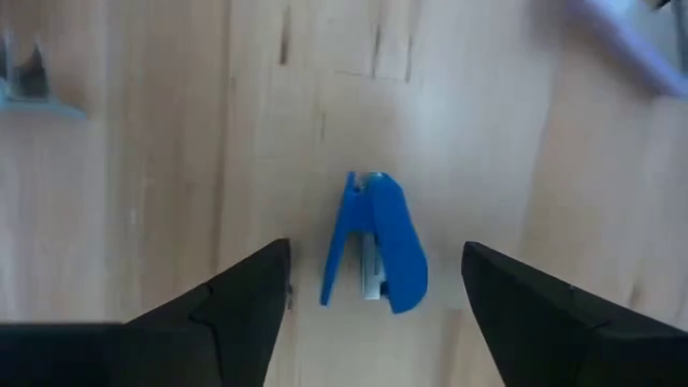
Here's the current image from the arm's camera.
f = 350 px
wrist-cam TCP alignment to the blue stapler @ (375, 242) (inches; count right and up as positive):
(-0.1, 0.3)
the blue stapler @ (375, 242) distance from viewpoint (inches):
3.9
